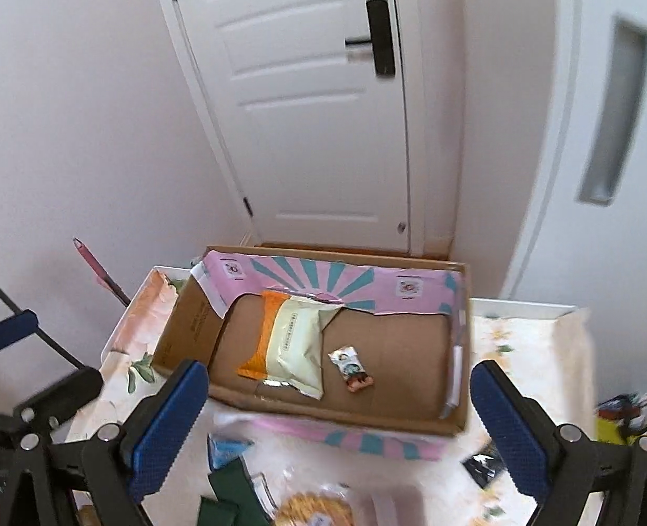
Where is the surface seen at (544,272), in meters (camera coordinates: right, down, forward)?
(0.270, 0.009, 0.330)

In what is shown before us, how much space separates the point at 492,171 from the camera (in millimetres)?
482

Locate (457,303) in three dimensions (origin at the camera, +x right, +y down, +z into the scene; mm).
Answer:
(140, 42, 316)

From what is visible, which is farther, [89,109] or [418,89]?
[418,89]

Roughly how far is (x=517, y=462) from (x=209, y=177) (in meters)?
1.415

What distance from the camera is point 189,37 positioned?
0.909 m

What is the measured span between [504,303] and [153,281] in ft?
1.739

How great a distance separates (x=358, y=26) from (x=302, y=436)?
104.1 centimetres

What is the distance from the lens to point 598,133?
0.630 ft

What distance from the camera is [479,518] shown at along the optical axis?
0.708 ft

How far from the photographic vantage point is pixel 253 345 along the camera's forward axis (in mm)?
402

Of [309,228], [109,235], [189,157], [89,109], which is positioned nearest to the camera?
[89,109]

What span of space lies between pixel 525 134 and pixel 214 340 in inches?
17.64

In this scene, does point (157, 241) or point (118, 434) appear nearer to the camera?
point (118, 434)

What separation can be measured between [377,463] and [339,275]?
0.211m

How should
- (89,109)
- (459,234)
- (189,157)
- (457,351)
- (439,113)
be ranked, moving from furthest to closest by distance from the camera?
(189,157)
(459,234)
(439,113)
(89,109)
(457,351)

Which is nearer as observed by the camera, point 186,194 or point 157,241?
point 157,241

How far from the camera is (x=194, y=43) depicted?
92.8 cm

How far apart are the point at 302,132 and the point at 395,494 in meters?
1.156

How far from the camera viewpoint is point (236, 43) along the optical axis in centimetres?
91.5

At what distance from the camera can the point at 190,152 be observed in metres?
1.163

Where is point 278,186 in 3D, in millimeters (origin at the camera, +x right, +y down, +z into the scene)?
(-197, -332, 1377)

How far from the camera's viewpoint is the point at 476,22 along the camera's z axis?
460 mm
